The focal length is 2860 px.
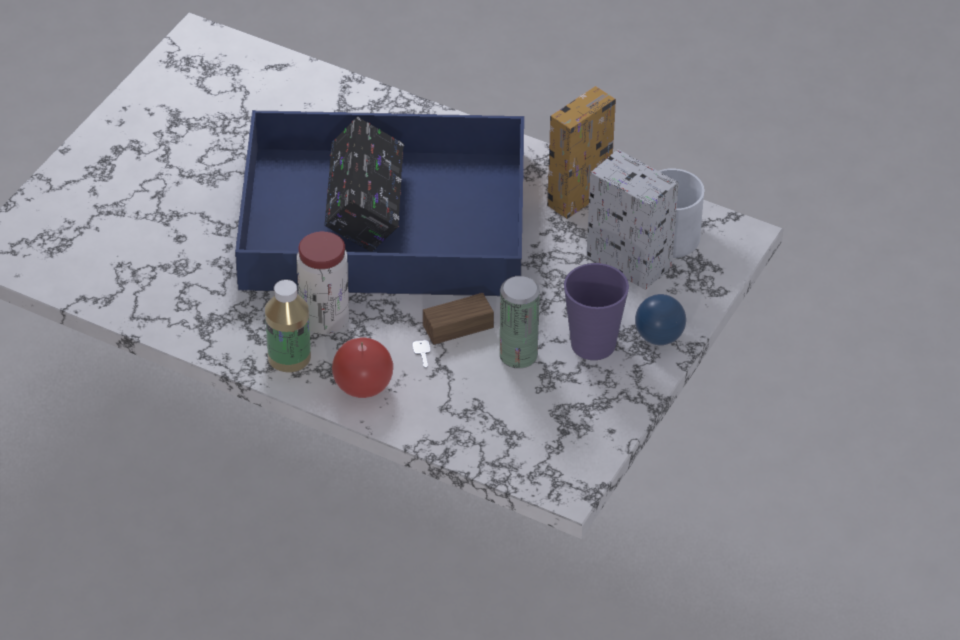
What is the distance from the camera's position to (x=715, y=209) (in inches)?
164.19

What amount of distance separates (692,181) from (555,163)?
19.7 centimetres

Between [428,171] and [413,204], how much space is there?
7.4 cm

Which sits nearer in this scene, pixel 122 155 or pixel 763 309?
pixel 122 155

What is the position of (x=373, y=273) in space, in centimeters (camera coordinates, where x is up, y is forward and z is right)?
(6.5, 401.4, -14.9)

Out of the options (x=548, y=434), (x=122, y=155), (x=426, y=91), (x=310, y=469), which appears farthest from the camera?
(x=426, y=91)

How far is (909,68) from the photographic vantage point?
5.543m

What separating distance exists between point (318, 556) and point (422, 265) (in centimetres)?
83.2

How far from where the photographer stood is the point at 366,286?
13.232 feet

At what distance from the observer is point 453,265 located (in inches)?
157.46

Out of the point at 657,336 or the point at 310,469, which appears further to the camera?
the point at 310,469

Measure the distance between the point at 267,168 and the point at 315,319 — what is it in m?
0.353

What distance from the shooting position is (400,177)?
4.132 m

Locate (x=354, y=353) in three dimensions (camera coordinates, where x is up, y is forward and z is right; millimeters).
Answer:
(-45, 3855, -169)

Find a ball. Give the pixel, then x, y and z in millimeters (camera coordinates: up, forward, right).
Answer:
[660, 319], at (1, 3925, 247)

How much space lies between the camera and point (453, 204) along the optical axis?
4.169 m

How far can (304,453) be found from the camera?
4.827 m

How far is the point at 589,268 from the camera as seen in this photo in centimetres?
392.6
